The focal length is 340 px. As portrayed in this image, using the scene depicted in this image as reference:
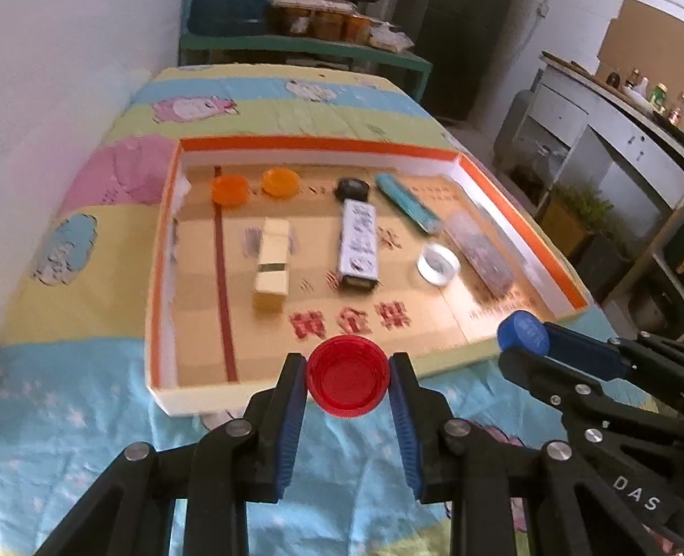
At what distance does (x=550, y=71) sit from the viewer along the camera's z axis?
1.057 m

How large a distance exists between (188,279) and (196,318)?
0.093 feet

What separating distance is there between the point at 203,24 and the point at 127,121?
678mm

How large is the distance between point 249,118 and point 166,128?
10.4cm

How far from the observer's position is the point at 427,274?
240 millimetres

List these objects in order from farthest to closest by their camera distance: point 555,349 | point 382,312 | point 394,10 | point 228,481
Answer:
point 394,10 → point 382,312 → point 555,349 → point 228,481

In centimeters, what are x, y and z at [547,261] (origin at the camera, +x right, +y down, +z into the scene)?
(18.0, -1.4, 26.1)

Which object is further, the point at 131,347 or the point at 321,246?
the point at 321,246

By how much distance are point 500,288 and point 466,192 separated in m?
0.149

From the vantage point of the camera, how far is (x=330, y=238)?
246 mm

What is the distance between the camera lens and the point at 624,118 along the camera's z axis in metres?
0.789

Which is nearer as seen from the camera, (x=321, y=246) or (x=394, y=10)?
(x=321, y=246)

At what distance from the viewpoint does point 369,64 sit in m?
1.843

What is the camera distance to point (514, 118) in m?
1.498

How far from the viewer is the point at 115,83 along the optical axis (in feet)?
1.072

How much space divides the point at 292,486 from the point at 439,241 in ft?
0.709

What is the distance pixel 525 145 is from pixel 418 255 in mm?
1486

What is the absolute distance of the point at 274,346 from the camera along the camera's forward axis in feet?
0.603

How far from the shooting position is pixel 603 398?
10.0 cm

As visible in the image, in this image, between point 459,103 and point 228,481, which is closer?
point 228,481

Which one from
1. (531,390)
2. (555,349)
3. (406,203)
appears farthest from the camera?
(406,203)

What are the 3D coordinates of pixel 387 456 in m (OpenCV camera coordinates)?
(0.022, 0.090, 0.154)

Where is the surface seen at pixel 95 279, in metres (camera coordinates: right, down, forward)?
(-0.162, 0.002, 0.183)
